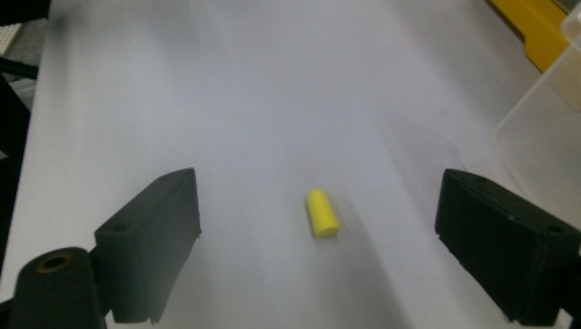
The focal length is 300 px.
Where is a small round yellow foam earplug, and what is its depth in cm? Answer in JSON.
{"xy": [324, 221], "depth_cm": 14.8}
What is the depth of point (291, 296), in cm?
14.3
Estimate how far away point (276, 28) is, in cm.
23.1
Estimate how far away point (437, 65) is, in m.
0.204
